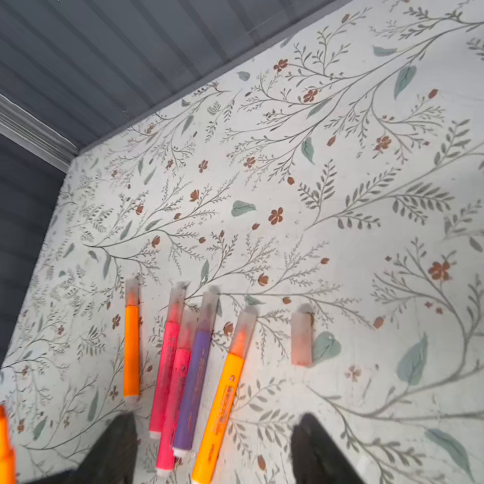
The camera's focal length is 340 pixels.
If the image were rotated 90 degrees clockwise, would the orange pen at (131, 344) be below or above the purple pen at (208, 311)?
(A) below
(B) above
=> B
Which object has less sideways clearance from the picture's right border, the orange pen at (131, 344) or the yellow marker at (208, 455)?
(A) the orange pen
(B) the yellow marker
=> B
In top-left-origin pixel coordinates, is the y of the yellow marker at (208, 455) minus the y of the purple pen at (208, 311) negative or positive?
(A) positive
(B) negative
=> A
